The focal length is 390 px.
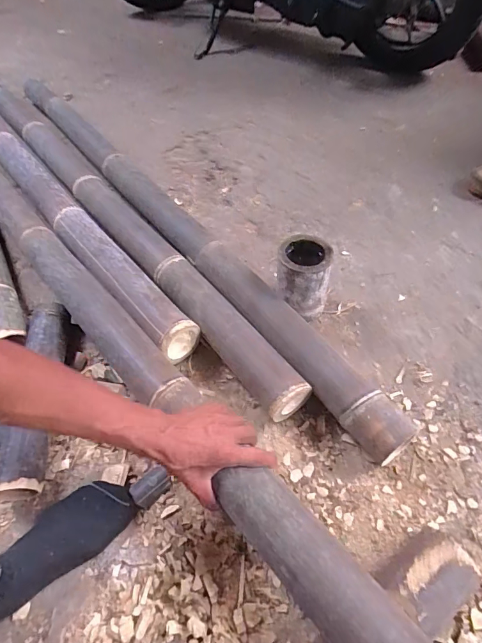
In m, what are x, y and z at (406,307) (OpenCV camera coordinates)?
(0.329, -0.028, 0.773)

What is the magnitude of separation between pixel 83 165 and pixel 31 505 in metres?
0.883

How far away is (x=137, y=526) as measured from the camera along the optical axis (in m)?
0.569

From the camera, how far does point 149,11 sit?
176.6 cm

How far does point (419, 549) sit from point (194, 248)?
648 mm

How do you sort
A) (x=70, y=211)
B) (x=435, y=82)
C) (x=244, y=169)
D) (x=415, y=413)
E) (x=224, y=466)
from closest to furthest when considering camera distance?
(x=224, y=466)
(x=415, y=413)
(x=70, y=211)
(x=244, y=169)
(x=435, y=82)

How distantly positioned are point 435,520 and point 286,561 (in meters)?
0.248

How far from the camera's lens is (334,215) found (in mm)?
956

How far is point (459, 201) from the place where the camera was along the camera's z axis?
0.950m

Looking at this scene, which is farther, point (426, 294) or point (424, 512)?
point (426, 294)

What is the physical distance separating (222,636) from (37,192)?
3.336ft

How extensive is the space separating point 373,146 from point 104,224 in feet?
2.743

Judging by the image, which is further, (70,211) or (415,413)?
(70,211)

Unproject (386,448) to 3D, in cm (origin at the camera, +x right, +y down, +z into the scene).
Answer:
(20.5, 17.9, 54.9)

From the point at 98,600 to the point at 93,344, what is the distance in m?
0.423

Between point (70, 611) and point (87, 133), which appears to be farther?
point (87, 133)

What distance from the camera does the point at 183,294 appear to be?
74.4 cm

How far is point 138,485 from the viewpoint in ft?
1.963

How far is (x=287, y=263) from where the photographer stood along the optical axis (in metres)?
0.684

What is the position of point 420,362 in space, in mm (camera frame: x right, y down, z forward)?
(321, 72, 697)

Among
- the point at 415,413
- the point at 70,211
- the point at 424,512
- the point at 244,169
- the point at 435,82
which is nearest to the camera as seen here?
the point at 424,512

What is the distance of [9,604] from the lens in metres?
0.469

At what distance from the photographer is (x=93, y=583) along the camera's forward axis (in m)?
0.531
